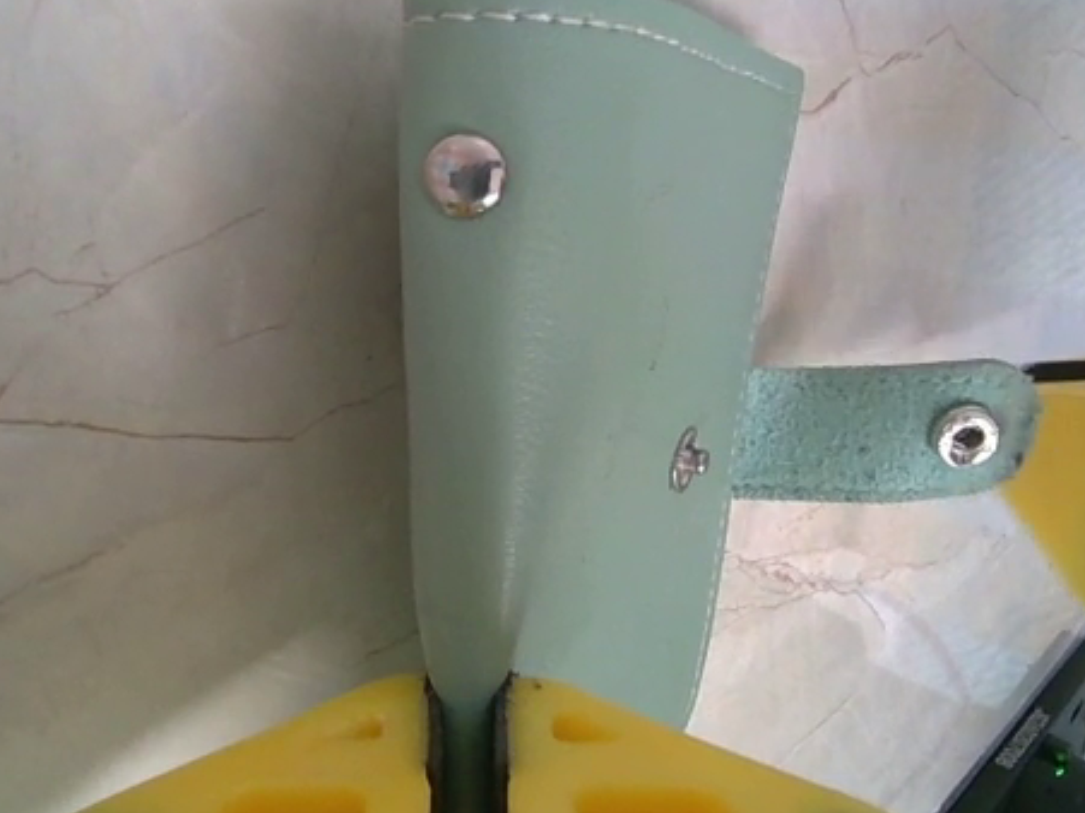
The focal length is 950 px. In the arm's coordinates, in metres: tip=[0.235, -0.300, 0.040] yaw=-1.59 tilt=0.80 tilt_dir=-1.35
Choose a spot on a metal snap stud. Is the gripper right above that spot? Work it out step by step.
Metal snap stud: pixel (463, 167)
Spot straight below the gripper: (328, 640)
Error right in the image ≈ -0.001 m
Error up in the image ≈ 0.054 m
Image right, in the arm's axes = (cos(yaw), sin(yaw)) = (cos(-1.59), sin(-1.59)) = (-0.019, -1.000)
Image up, in the arm's axes = (-sin(yaw), cos(yaw)) = (1.000, -0.019)
Move = error right · image right + error up · image up = -0.001 · (-0.019, -1.000) + 0.054 · (1.000, -0.019) = (0.054, 0.000) m
Target = tip + move = (0.235, -0.300) + (0.054, 0.000) = (0.289, -0.300) m
Length of the move = √(0.054² + 0.000²) = 0.054 m
Lined up (within 0.02 m)? 0.054 ≥ 0.02, so no
